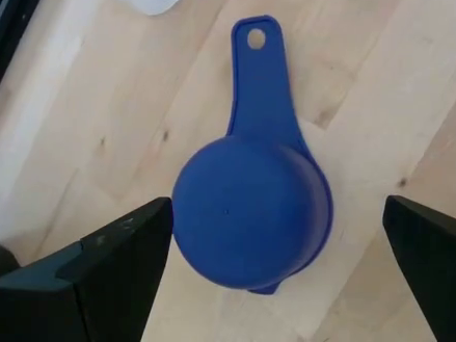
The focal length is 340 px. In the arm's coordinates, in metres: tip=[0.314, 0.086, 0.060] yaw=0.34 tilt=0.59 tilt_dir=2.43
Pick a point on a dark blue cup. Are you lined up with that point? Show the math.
Dark blue cup: at (251, 212)
Going straight down, the gripper lands at: (300, 215)
Error right in the picture ≈ -0.019 m
Error up in the picture ≈ 0.001 m
Picture right, in the arm's axes = (cos(yaw), sin(yaw)) = (cos(0.34), sin(0.34)) = (0.943, 0.333)
Picture up, in the arm's axes = (-sin(yaw), cos(yaw)) = (-0.333, 0.943)
Move = error right · picture right + error up · picture up = -0.019 · (0.943, 0.333) + 0.001 · (-0.333, 0.943) = (-0.018, -0.005) m
New position = tip + move = (0.314, 0.086) + (-0.018, -0.005) = (0.296, 0.081) m
Length of the move = √((-0.018)² + (-0.005)²) = 0.019 m
Lined up (within 0.02 m)? 0.019 < 0.02, so yes
